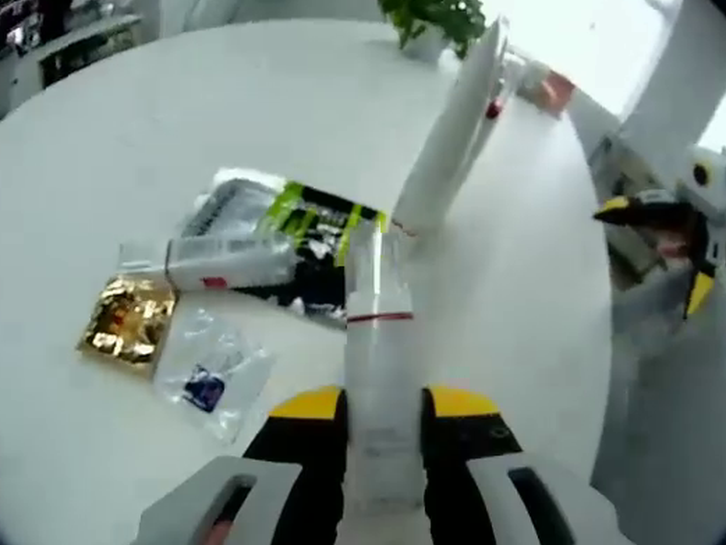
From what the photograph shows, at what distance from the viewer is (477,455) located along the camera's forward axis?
64 millimetres

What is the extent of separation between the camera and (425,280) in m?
0.236

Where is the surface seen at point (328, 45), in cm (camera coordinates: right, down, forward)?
(-9.5, -60.1, 61.7)

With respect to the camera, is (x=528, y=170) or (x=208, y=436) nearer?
(x=208, y=436)

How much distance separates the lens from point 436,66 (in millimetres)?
752

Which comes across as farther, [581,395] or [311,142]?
[311,142]

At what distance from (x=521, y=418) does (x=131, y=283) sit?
0.992 feet

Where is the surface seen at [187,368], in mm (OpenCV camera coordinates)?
(-105, 59, 149)

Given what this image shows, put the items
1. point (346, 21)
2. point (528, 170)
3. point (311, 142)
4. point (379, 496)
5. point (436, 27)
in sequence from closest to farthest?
point (379, 496), point (311, 142), point (528, 170), point (436, 27), point (346, 21)

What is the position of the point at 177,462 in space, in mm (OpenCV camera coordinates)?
(-104, 109, 117)

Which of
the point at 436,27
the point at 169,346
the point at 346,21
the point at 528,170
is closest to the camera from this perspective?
the point at 169,346

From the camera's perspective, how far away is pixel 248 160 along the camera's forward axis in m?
0.266

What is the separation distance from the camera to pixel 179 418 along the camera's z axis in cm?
13.2

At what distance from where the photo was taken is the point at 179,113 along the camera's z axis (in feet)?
0.958

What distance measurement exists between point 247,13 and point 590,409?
3.831 metres

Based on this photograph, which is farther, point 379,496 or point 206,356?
point 206,356

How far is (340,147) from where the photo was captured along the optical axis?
318mm

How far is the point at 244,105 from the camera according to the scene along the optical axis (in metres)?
0.332

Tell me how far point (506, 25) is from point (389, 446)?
0.191 m

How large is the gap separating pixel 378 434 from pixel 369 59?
0.774m

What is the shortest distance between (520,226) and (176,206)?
369 millimetres

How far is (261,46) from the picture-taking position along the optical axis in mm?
519

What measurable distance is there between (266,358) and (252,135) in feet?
0.815
